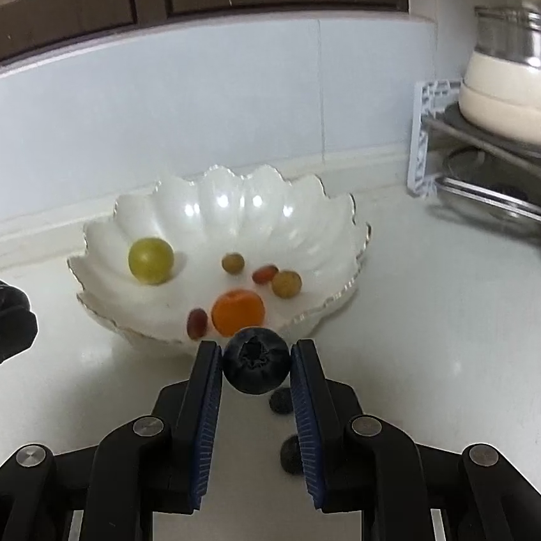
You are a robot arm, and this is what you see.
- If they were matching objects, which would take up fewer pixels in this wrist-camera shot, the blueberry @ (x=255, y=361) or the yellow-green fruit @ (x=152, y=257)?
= the yellow-green fruit
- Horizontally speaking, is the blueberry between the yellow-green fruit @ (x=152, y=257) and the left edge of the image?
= no
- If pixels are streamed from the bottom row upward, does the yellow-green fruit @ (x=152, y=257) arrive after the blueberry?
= yes
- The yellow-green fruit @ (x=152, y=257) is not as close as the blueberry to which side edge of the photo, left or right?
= right
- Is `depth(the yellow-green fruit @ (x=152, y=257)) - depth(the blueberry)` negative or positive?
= positive
